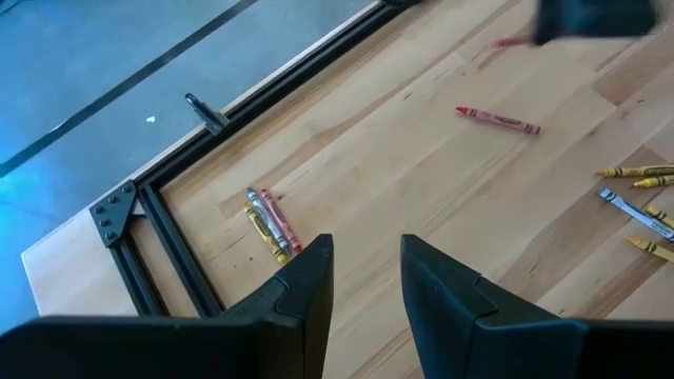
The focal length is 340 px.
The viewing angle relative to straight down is 23 deg.
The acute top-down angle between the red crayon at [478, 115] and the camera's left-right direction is 23 deg.
